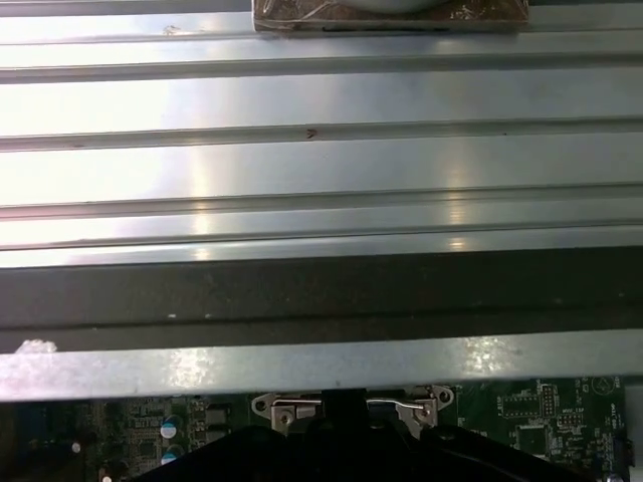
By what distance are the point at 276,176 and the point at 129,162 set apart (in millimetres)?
86

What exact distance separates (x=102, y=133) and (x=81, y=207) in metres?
0.045

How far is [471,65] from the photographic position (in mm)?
236

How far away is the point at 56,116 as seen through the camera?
228mm

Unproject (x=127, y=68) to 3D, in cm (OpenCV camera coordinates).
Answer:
(-11.2, -10.3, 23.1)

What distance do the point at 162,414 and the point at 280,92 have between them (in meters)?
0.187

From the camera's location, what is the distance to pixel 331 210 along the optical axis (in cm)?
23.5

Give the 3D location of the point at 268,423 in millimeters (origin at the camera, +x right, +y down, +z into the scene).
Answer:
(-25, 90, 201)

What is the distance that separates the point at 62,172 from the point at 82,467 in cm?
16.0

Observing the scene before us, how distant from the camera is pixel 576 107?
0.237 metres

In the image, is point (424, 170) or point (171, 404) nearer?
point (171, 404)

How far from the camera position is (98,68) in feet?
0.756

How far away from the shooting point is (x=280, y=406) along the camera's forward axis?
199mm

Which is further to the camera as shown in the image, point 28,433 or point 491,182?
point 491,182

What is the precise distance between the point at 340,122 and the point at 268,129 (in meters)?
0.042

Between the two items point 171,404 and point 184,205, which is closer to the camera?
point 171,404

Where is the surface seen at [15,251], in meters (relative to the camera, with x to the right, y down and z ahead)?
(-0.174, 0.003, 0.226)

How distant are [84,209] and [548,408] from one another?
0.277 metres

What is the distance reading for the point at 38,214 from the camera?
228 millimetres

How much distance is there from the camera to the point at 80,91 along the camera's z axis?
22.9cm

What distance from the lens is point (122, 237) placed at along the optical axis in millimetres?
229
